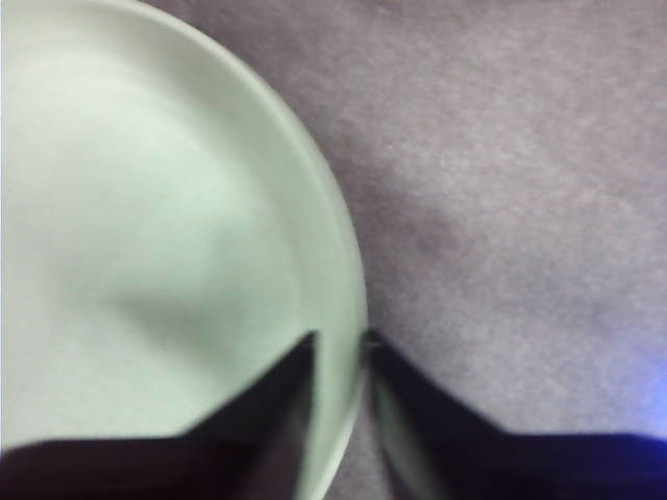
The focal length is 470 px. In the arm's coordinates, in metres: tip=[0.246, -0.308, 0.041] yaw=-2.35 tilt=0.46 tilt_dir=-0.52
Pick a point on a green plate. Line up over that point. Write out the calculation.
Green plate: at (179, 236)
Going straight down, the gripper lands at: (344, 342)
Offset right in the image ≈ -0.061 m
Offset up in the image ≈ 0.035 m
Image right, in the arm's axes = (cos(yaw), sin(yaw)) = (cos(-2.35), sin(-2.35)) = (-0.703, -0.711)
Image up, in the arm's axes = (-sin(yaw), cos(yaw)) = (0.711, -0.703)
Move = offset right · image right + offset up · image up = -0.061 · (-0.703, -0.711) + 0.035 · (0.711, -0.703) = (0.068, 0.019) m
Goal = tip + move = (0.246, -0.308) + (0.068, 0.019) = (0.314, -0.289) m
Distance to move = √(0.068² + 0.019²) = 0.071 m
Lined up to begin with (within 0.02 m)? 0.071 ≥ 0.02, so no
